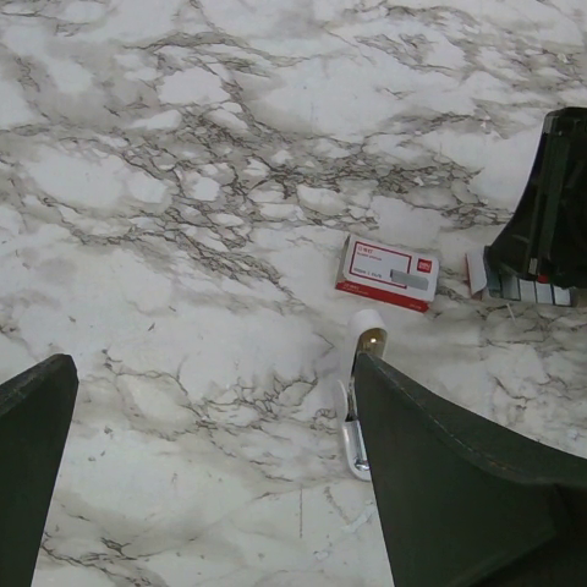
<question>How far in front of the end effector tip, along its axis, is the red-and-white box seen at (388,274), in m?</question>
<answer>approx. 0.175 metres</answer>
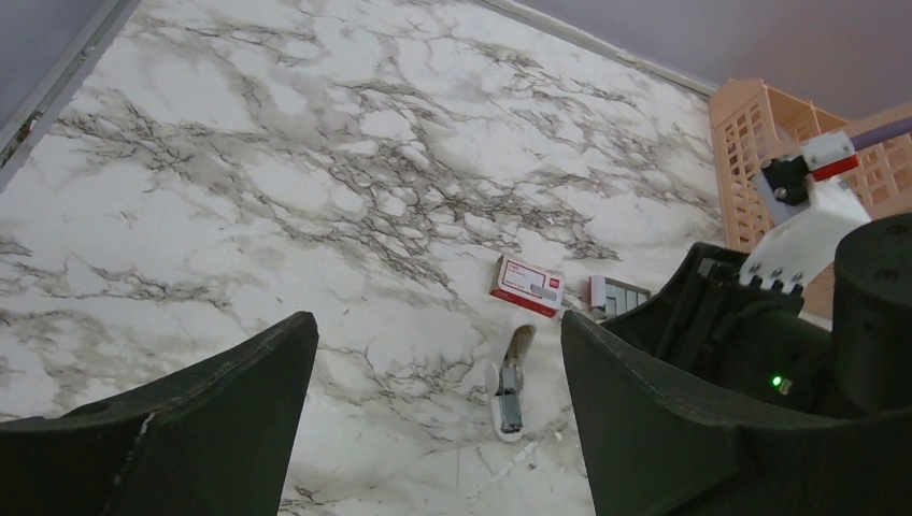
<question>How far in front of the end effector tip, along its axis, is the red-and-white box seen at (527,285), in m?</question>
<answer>approx. 0.190 metres</answer>
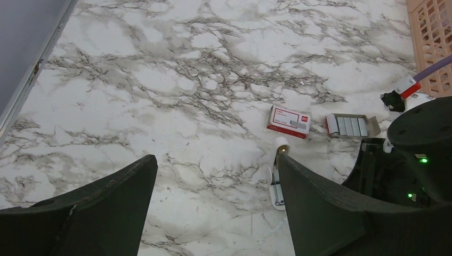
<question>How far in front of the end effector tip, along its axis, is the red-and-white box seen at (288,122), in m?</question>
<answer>approx. 0.177 metres</answer>
